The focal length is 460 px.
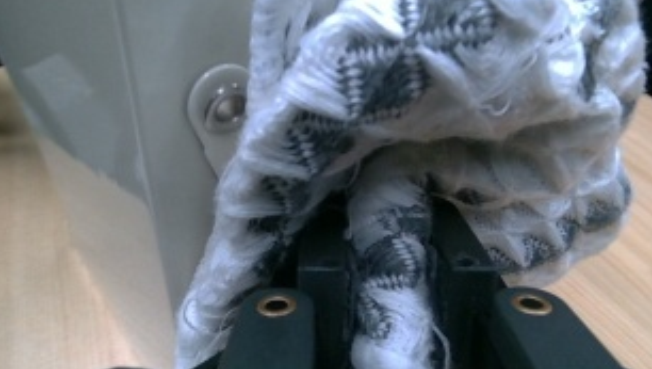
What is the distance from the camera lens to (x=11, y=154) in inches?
11.36

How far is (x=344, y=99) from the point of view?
6.5cm

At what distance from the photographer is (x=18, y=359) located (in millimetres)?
191

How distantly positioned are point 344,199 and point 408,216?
0.013 m

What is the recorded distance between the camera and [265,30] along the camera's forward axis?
0.074 metres

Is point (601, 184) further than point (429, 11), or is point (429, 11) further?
point (601, 184)

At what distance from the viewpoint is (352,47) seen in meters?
0.064

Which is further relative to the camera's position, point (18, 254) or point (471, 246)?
point (18, 254)

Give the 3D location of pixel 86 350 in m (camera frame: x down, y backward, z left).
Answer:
(0.071, -0.197, 0.102)

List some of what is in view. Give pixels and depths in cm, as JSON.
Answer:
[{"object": "cloth", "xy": [442, 79], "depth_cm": 6.5}]

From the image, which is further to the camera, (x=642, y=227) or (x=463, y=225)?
(x=642, y=227)

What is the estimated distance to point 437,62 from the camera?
6.4cm

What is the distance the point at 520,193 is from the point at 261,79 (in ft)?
0.165

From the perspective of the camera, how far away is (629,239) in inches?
11.69

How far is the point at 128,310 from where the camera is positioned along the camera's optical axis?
0.187 meters

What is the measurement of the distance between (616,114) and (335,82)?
49 mm

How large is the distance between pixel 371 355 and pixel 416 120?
38 mm

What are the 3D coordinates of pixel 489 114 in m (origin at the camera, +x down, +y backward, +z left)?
(-0.011, -0.070, -0.025)
